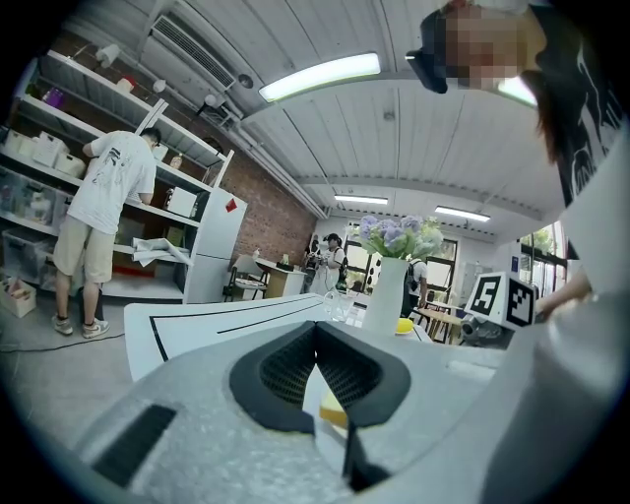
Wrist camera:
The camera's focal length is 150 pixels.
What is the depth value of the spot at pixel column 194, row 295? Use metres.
Measured from the camera, the spot at pixel column 194, row 295 is 1.519 metres away.

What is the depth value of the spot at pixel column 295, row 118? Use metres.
Measured from the camera, the spot at pixel column 295, row 118 is 1.799 metres away.

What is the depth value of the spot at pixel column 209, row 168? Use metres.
Measured from the camera, the spot at pixel column 209, row 168 is 1.747 metres away.

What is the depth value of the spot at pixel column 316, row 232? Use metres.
Measured from the camera, the spot at pixel column 316, row 232 is 5.053 metres away.

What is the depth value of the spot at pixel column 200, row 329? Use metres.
Measured from the camera, the spot at pixel column 200, row 329 is 0.207 metres away.

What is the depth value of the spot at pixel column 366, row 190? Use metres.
Measured from the camera, the spot at pixel column 366, row 190 is 3.335 metres away.

